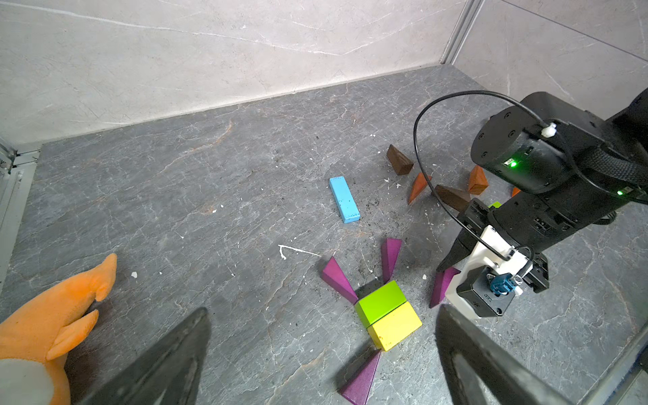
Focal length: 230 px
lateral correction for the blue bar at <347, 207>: Right
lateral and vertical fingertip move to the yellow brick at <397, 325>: 3.6 in to the right, 6.9 in down
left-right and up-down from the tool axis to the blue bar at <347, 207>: 1.7 in to the right, 4.2 in down
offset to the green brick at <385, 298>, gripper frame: 3.3 in to the right, 6.4 in down, 5.7 in forward
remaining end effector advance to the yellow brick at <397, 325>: 4.7 in
